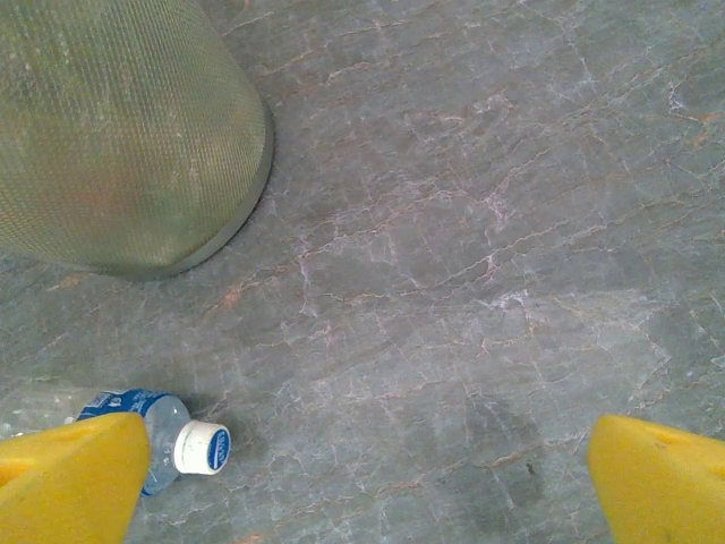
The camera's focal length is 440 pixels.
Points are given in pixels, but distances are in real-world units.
- direct distance the spot at pixel (x=577, y=169)–the spot at pixel (x=335, y=227): 17.8 cm
- proximity winner the spot at pixel (x=577, y=169) vs the spot at pixel (x=301, y=205): the spot at pixel (x=577, y=169)
- the spot at pixel (x=134, y=73) distance from the spot at pixel (x=554, y=472): 31.7 cm
